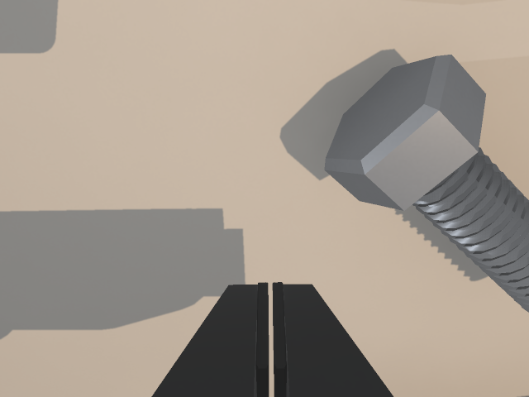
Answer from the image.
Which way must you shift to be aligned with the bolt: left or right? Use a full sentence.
Aligning the TCP with the bolt requires a shift to the right.

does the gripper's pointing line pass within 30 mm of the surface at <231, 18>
nope

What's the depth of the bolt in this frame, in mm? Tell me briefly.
The camera depth at the bolt is 90 mm.

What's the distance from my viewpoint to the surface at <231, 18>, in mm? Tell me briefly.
The surface at <231, 18> is at a depth of 109 mm.

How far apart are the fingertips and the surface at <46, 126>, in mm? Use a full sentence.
The distance separating the surface at <46, 126> from the fingertips is 74 mm.

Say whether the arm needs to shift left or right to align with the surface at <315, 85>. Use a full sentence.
The lateral correction needed for the surface at <315, 85> is to the right.

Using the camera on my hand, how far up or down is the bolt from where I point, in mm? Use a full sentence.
From the hand camera's perspective, the bolt is offset from the gripper centerline by 30 mm up.

